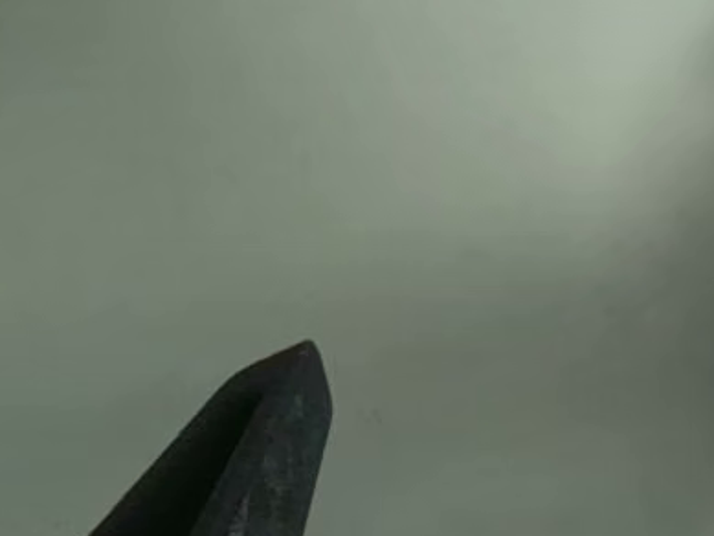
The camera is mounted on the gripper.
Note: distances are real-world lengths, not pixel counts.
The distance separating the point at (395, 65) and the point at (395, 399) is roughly 4 cm.
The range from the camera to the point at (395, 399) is 16 cm.
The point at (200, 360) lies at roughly 16 cm from the camera.
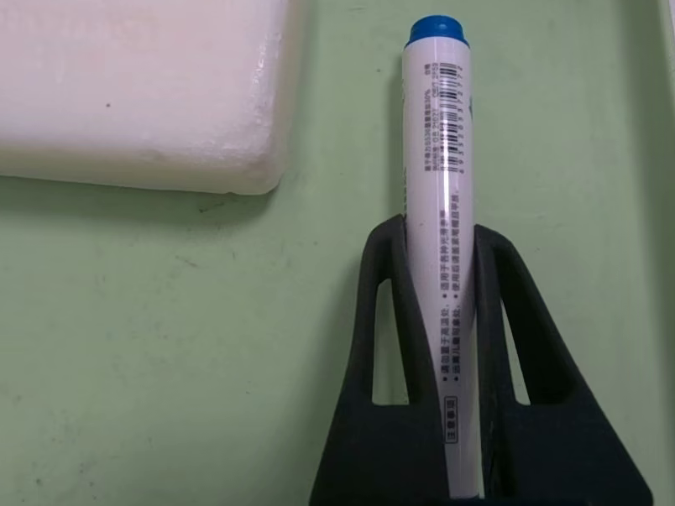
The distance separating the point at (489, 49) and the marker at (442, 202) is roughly 5 cm.
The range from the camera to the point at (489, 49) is 14 cm.
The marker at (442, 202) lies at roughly 11 cm from the camera.
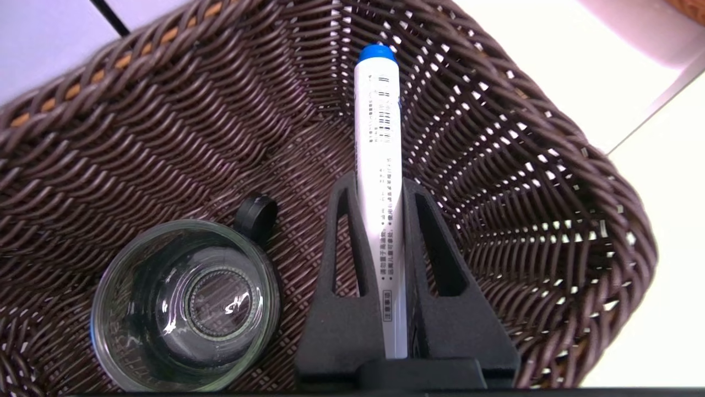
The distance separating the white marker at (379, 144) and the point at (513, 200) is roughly 7 cm.
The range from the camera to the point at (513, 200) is 17 cm.
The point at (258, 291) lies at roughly 20 cm from the camera.
